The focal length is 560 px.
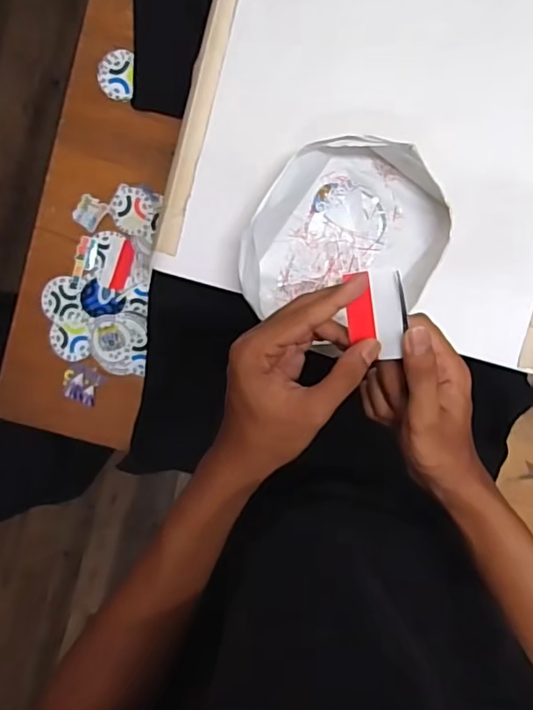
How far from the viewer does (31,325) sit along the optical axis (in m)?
0.745

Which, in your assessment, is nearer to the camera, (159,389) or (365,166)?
(365,166)

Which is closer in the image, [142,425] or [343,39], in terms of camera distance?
[343,39]

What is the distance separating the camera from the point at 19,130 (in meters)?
1.610

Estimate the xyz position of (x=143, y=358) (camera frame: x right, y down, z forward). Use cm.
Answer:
(-15.3, 0.3, 72.4)

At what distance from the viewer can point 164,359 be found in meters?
0.712

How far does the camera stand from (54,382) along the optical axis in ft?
2.459

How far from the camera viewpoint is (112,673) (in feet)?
1.241

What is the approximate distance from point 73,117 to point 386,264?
0.450 metres

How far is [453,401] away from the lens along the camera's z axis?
0.374 meters

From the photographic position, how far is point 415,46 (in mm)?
510

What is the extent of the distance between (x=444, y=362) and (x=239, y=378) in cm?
14.0

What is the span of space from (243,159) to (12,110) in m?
1.349

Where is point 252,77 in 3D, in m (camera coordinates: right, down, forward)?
(-0.012, -0.265, 0.532)

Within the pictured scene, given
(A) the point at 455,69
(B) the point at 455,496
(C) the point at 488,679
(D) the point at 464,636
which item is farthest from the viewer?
(A) the point at 455,69

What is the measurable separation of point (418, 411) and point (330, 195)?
244mm

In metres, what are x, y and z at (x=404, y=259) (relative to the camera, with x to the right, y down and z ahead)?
(0.131, -0.090, 0.514)

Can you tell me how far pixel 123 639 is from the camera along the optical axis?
0.383 meters

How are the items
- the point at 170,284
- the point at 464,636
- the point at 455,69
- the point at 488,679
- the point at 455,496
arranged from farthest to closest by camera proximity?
the point at 170,284 > the point at 455,69 > the point at 455,496 > the point at 464,636 > the point at 488,679

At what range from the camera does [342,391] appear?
0.371 metres

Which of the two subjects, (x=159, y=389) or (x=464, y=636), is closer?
(x=464, y=636)

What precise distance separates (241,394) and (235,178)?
0.262 m

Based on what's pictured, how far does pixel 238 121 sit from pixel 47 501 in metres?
0.745
